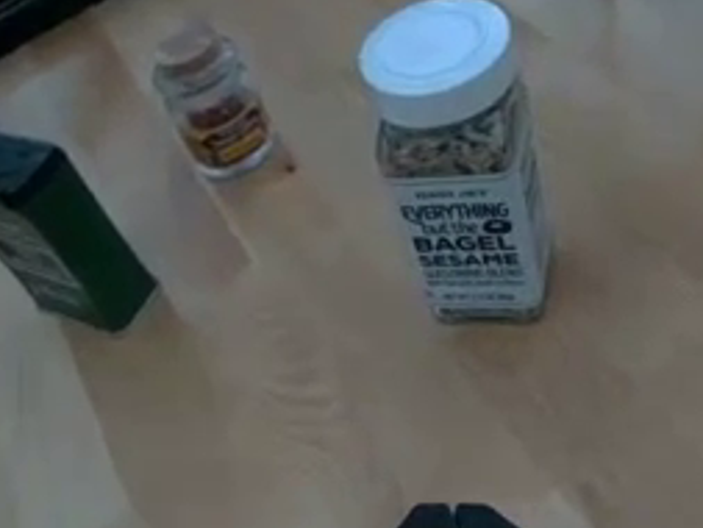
The true width of the white-lidded jar at pixel [437, 51] is 1.8 inches.
The overall length of the white-lidded jar at pixel [437, 51] works out to 4.3 inches.
Of the white-lidded jar at pixel [437, 51] and the green-lidded jar at pixel [6, 176], nearest the camera position is the white-lidded jar.
